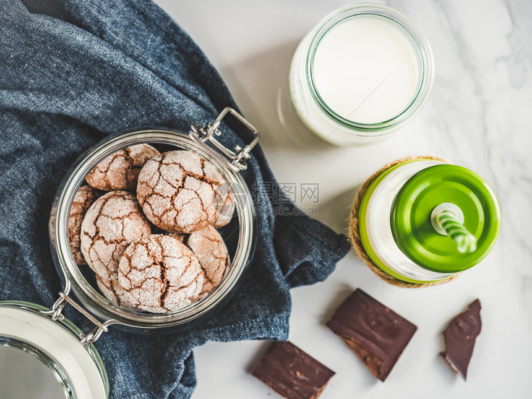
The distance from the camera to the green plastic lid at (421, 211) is 33 centimetres.
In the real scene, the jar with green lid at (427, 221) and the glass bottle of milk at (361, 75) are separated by 11 centimetres, point to point.
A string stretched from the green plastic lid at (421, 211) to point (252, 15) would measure 20 centimetres.
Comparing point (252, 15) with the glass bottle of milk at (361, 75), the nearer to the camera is the glass bottle of milk at (361, 75).
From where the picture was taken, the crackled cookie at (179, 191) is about 35 centimetres away.
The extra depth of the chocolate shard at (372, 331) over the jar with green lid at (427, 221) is 9 centimetres.
